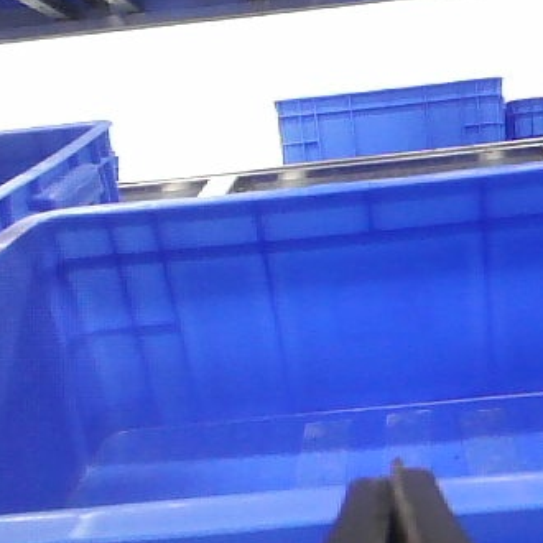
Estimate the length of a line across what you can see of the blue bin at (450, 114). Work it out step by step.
Physical size ≈ 43.3 cm
Edges: (279, 132), (502, 109)
Size in pixels = sqrt((502 - 279)^2 + (132 - 109)^2) = 224 px
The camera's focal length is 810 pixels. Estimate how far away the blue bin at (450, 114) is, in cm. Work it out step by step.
Depth = focal length * physical size / size in pixels = 810 * 43.3 / 224 = 156.6 cm
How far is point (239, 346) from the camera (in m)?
0.540
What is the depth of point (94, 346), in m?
0.540
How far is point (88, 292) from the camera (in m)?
0.526
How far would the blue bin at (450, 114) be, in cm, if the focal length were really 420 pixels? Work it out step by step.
Depth = focal length * physical size / size in pixels = 420 * 43.3 / 224 = 81.2 cm
